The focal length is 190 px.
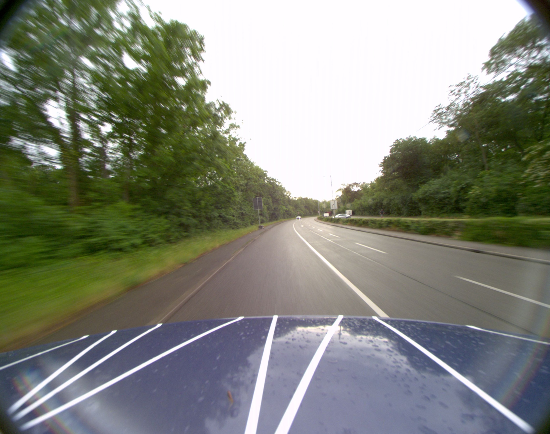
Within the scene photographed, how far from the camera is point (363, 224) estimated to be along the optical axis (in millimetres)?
21173

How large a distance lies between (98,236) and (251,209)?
2319cm

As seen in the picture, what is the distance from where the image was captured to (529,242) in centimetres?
678

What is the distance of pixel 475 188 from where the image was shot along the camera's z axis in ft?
66.4

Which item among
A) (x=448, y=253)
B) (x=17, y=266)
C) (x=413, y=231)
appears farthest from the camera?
(x=413, y=231)

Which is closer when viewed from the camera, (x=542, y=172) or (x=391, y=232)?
(x=391, y=232)

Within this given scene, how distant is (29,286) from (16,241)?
7.99 ft

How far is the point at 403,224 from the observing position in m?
13.6

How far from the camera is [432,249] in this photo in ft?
28.1

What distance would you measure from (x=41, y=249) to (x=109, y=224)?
2.09m

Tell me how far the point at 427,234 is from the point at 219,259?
12.0 meters

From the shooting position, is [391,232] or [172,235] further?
[391,232]

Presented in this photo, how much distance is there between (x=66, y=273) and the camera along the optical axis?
5.22 m

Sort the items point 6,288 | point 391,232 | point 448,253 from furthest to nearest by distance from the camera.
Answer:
1. point 391,232
2. point 448,253
3. point 6,288

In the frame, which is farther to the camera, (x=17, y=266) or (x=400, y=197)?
(x=400, y=197)

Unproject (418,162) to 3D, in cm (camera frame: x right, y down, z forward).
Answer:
(2561, -1020, 3460)

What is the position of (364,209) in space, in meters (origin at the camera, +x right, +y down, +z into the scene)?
(31.68, -3.41, 69.07)

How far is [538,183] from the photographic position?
16248 millimetres

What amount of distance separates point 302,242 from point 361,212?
69.8m

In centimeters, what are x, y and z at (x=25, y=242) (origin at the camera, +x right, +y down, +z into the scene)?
(-711, 67, 548)

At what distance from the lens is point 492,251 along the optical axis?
7.30 m

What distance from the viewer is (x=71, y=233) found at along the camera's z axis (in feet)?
18.3

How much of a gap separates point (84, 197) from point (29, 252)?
7.76 meters
